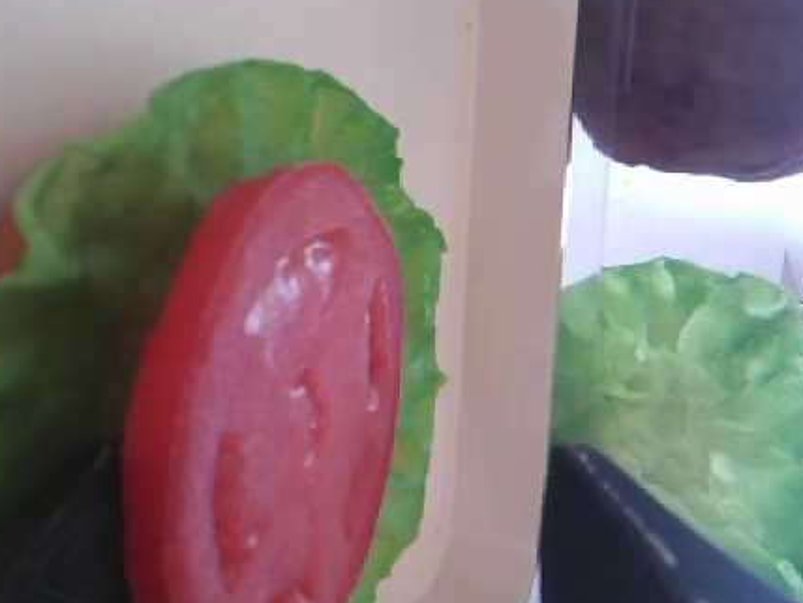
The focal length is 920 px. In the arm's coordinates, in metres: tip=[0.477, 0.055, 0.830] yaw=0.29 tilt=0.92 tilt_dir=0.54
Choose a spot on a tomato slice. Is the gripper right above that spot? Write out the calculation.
Tomato slice: at (261, 429)
Where the gripper would land: (306, 468)
Gap right in the picture ≈ -0.010 m
Gap up in the picture ≈ 0.009 m
Picture right, in the arm's axes = (cos(yaw), sin(yaw)) = (cos(0.29), sin(0.29)) = (0.958, 0.286)
Picture up, in the arm's axes = (-sin(yaw), cos(yaw)) = (-0.286, 0.958)
Move = gap right · picture right + gap up · picture up = -0.010 · (0.958, 0.286) + 0.009 · (-0.286, 0.958) = (-0.012, 0.006) m
Target = tip + move = (0.477, 0.055) + (-0.012, 0.006) = (0.465, 0.061) m
Length of the move = √((-0.012)² + 0.006²) = 0.013 m
Lined up (within 0.02 m)? 0.013 < 0.02, so yes
